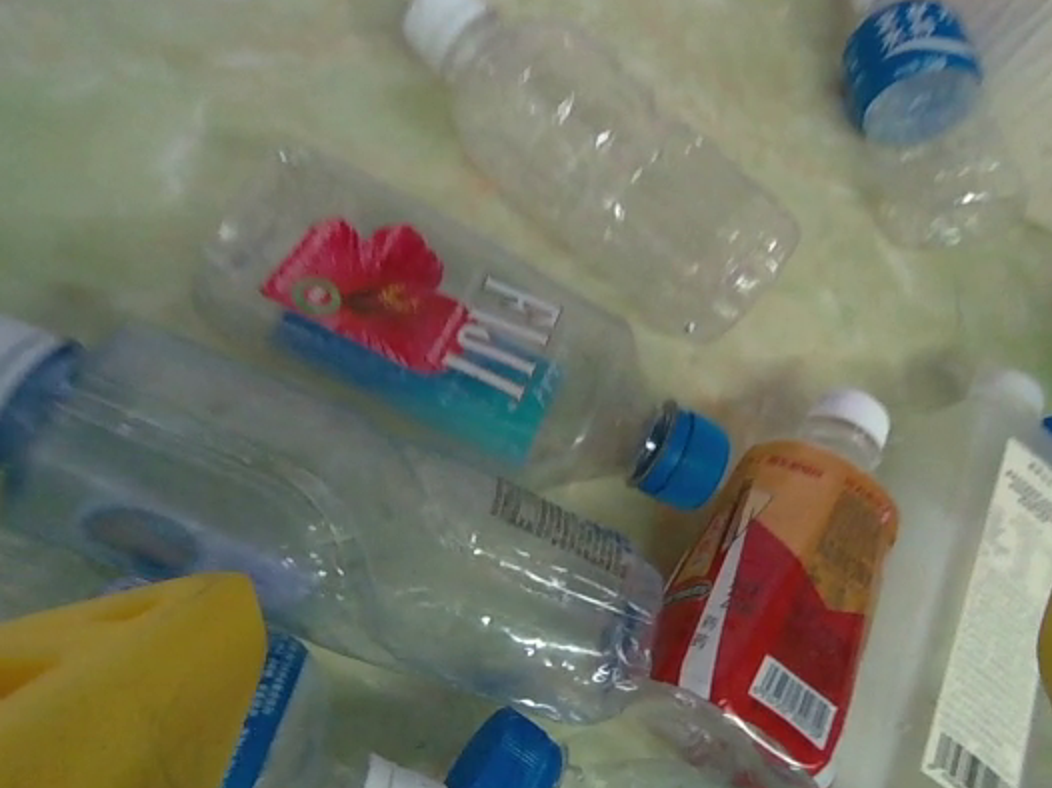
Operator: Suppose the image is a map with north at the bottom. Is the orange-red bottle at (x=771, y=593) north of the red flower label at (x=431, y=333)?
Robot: yes
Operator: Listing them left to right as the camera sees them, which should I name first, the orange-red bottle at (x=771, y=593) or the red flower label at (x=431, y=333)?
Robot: the red flower label
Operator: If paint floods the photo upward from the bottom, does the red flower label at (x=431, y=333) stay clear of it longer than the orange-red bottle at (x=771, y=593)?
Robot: yes
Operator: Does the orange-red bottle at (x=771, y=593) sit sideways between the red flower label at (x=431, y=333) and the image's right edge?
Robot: yes
